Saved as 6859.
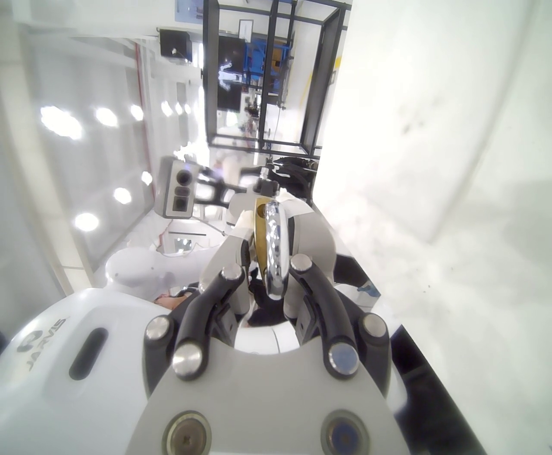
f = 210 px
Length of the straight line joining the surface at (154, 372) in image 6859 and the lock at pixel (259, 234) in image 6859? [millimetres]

~67mm.

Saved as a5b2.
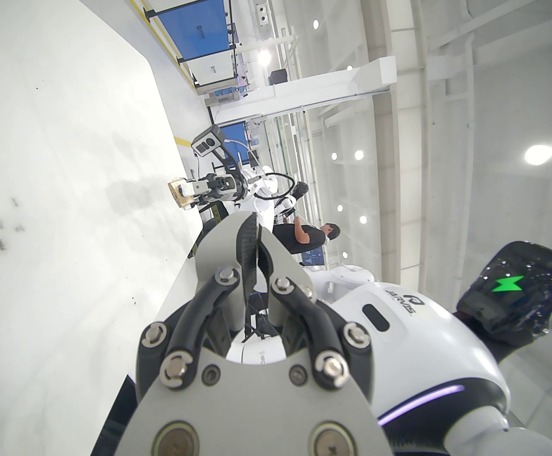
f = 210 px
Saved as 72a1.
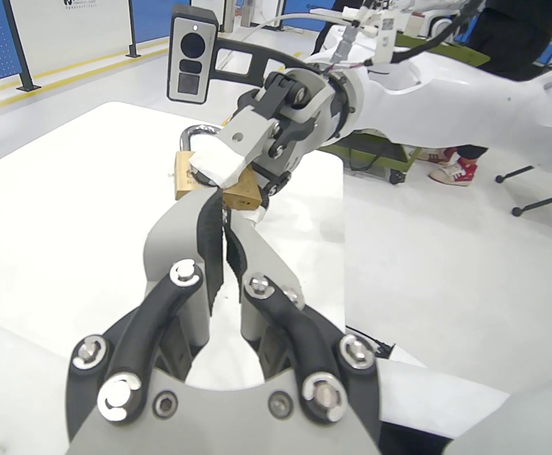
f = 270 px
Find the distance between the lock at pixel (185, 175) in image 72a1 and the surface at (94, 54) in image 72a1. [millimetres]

~3308mm.

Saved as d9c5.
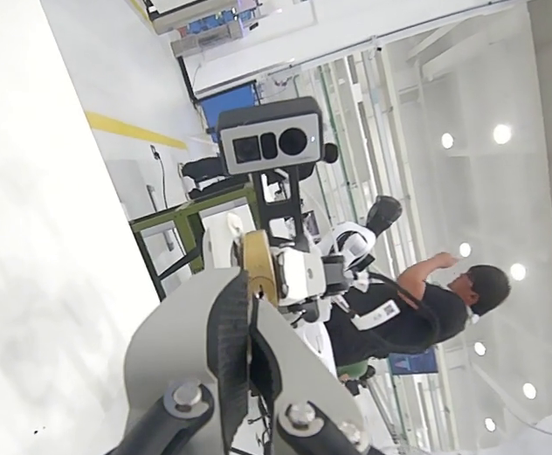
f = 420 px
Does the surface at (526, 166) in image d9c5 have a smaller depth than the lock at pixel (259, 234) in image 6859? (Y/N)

N.

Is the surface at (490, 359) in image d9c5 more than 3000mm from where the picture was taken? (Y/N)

Y.

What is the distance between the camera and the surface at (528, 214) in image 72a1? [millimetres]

~2003mm.

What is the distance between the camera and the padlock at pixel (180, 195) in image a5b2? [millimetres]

~347mm.

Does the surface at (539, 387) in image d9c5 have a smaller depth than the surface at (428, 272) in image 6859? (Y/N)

N.

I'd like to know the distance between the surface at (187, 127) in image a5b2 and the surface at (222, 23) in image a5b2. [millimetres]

~1667mm.

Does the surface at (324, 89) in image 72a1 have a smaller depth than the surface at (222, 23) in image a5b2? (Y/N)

Y.

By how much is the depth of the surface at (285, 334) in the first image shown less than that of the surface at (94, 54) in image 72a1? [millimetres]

1978mm.

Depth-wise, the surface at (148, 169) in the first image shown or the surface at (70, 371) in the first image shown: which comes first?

The surface at (70, 371) in the first image shown.

